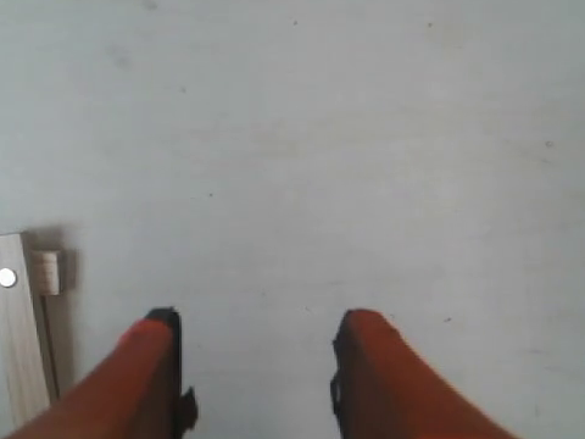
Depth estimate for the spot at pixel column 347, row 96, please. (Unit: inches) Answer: Its depth is about 9.6 inches.
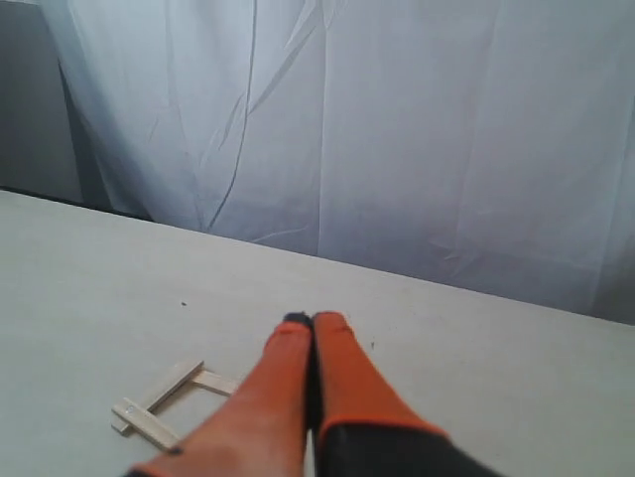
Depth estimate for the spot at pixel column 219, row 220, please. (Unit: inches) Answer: Its depth is about 40.7 inches.
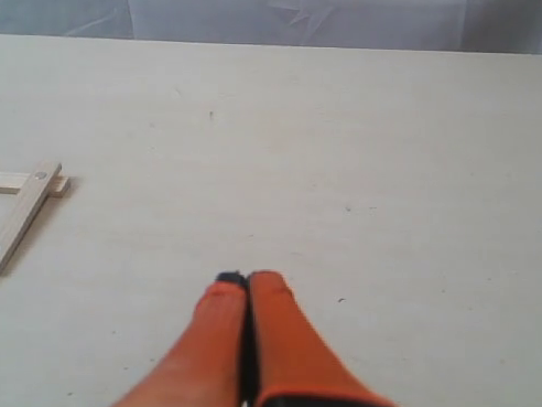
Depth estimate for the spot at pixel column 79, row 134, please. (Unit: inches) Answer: Its depth is about 19.5 inches.
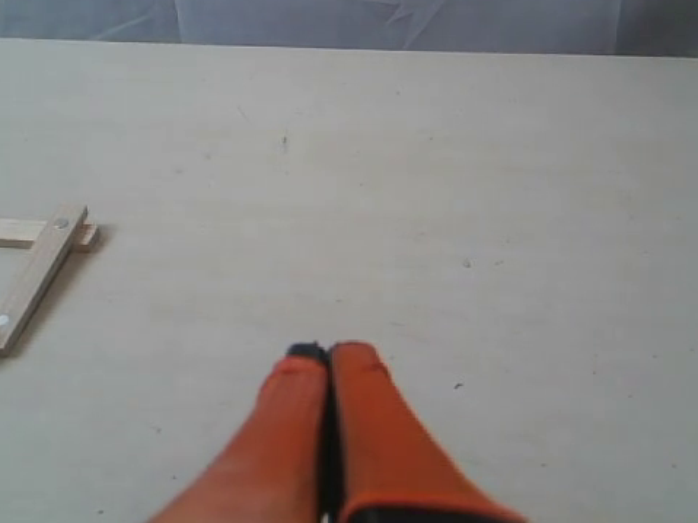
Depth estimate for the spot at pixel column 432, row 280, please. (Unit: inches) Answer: Its depth is about 16.1 inches.
